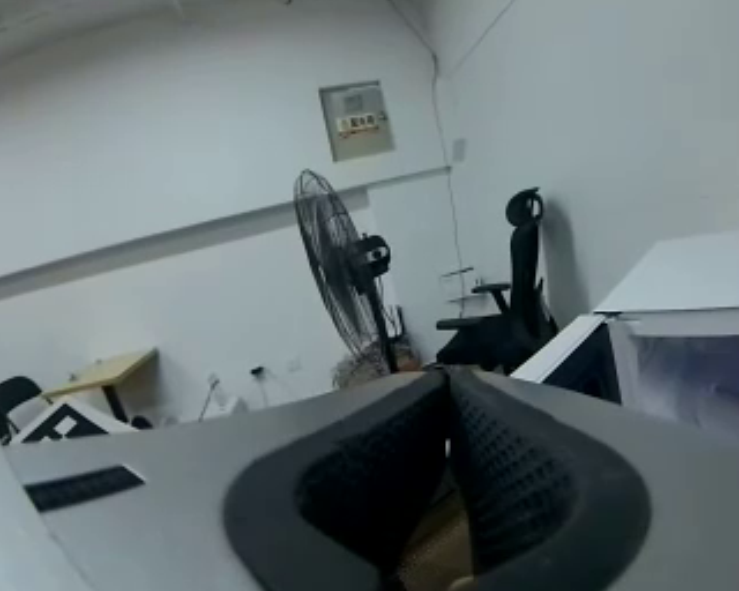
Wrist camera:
less depth (point (x=719, y=141) vs point (x=416, y=215)) = point (x=719, y=141)
closer to camera (point (x=624, y=294) vs point (x=645, y=365)) = point (x=624, y=294)
point (x=190, y=114) z distance from camera = 236 centimetres
distance camera to point (x=128, y=77) = 225 centimetres
depth at point (x=481, y=128) = 210 centimetres
